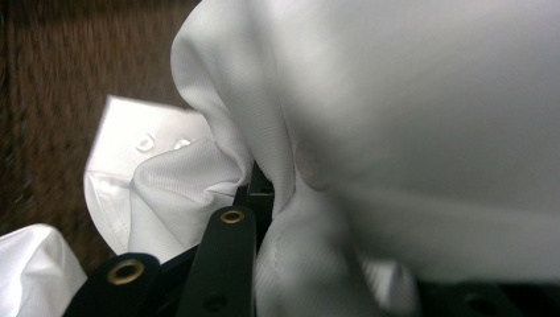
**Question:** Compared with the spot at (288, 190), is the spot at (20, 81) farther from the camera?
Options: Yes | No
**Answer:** Yes

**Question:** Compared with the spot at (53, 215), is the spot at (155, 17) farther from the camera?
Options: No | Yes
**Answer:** Yes

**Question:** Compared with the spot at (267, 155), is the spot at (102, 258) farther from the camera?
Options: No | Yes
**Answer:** Yes

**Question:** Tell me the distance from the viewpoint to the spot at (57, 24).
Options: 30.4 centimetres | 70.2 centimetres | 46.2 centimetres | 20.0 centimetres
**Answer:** 20.0 centimetres

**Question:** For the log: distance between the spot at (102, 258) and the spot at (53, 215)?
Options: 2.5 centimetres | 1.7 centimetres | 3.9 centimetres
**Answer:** 3.9 centimetres

